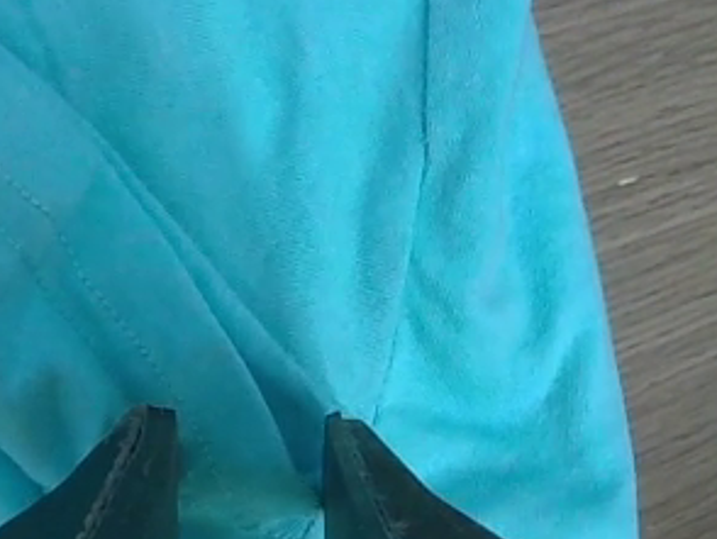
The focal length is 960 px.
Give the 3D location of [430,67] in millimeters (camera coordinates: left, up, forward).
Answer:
(-11, 32, 156)

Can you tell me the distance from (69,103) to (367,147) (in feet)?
0.154

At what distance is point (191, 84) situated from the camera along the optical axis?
0.146m

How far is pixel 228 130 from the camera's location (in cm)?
14.9

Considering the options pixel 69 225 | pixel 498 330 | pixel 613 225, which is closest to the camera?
pixel 69 225

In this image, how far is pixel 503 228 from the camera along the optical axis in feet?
0.536

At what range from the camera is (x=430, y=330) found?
16.2 centimetres

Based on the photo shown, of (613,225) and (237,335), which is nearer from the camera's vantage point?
(237,335)

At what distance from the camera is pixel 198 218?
14.9 cm

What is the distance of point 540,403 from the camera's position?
0.170 metres

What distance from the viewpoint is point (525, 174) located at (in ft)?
0.550

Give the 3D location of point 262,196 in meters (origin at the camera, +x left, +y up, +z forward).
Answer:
(0.015, 0.011, 0.150)

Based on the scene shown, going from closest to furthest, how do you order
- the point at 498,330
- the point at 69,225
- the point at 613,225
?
the point at 69,225
the point at 498,330
the point at 613,225

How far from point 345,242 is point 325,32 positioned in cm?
3.3

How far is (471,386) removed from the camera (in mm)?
165

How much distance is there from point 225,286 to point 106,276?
1.9 centimetres

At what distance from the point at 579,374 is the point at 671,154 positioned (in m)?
0.055

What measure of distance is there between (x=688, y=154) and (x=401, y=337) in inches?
3.09

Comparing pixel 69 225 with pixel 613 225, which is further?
pixel 613 225

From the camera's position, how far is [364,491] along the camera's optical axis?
0.339ft

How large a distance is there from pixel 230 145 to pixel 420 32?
0.036 meters

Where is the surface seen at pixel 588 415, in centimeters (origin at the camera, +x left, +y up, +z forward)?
(-4.0, -2.6, 17.2)

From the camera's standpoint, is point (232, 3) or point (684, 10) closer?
point (232, 3)
